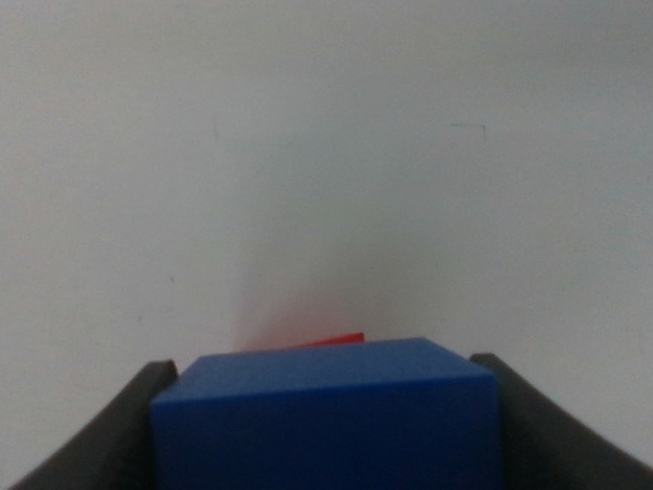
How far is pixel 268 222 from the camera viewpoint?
0.266 metres

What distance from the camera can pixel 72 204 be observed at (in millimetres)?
260

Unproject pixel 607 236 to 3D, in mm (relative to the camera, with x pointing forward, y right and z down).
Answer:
(278, 120, -4)

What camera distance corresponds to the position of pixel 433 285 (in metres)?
0.269

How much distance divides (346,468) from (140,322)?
16.8cm

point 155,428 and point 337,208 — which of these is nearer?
point 155,428

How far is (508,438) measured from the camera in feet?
0.314

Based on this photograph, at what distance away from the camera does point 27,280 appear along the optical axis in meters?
0.254

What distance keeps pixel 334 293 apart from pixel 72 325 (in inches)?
4.17

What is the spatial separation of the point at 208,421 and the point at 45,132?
7.92 inches

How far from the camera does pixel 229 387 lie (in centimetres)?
11.8

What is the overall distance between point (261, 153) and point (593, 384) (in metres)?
0.167

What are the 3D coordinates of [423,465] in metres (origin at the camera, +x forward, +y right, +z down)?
(0.107, 0.016, 0.037)

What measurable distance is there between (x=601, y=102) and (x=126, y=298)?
0.728 ft

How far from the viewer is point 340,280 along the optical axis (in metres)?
0.266

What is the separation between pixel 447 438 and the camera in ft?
0.357

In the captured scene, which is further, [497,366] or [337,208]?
[337,208]

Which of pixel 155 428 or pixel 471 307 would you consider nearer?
pixel 155 428

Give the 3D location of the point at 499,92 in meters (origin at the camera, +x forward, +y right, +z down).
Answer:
(0.284, 0.076, -0.067)

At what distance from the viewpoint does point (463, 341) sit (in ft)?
0.873

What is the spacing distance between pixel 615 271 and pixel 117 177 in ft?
0.699
